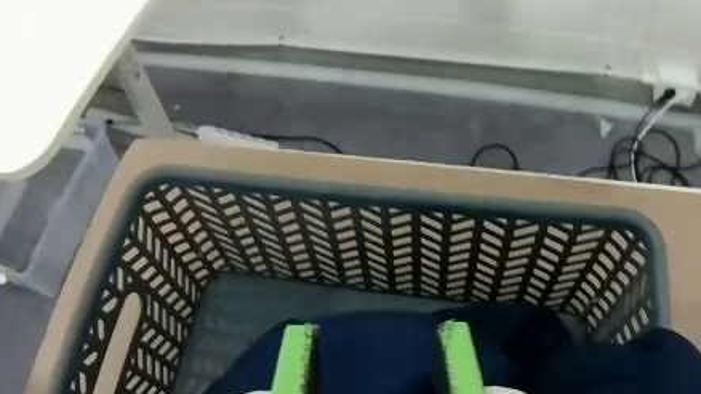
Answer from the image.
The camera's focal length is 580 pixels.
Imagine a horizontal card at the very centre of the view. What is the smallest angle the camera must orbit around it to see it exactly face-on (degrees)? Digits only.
34
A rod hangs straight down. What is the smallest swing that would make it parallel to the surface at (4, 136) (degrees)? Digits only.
89
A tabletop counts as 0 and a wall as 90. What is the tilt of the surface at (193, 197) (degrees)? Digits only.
87
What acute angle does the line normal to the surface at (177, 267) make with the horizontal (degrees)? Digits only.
4
